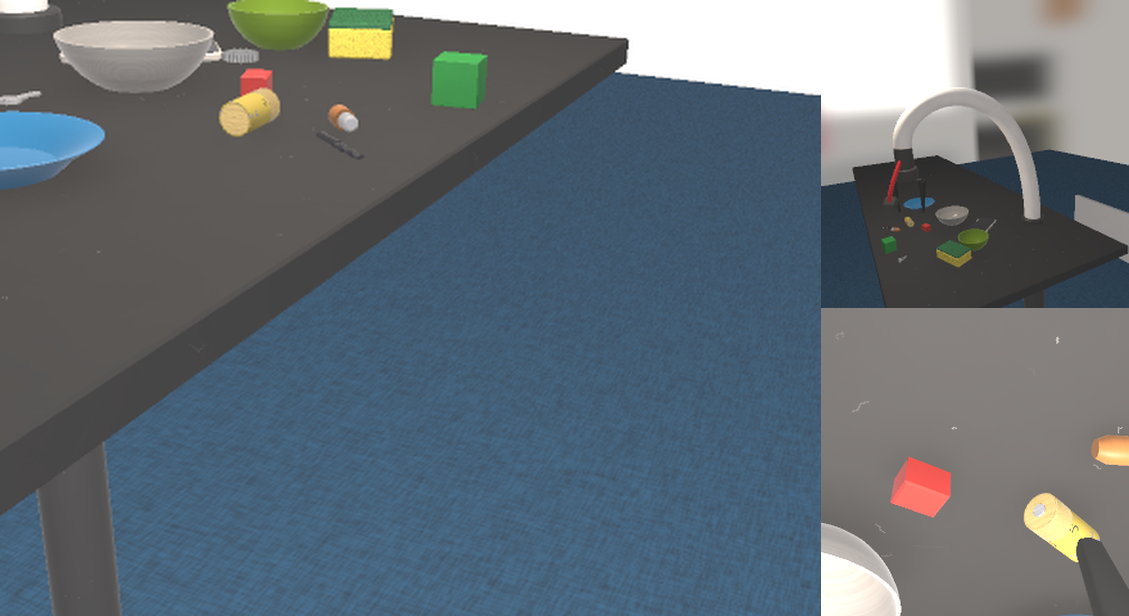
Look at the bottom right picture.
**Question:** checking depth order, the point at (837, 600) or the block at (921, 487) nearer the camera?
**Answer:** block at (921, 487)

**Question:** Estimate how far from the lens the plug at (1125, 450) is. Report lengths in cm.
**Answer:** 21.6

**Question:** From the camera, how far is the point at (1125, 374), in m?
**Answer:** 0.200

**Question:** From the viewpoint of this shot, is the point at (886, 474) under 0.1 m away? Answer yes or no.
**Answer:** no

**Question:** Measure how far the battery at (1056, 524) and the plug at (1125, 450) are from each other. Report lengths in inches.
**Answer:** 2.4

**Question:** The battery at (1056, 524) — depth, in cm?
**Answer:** 24.4

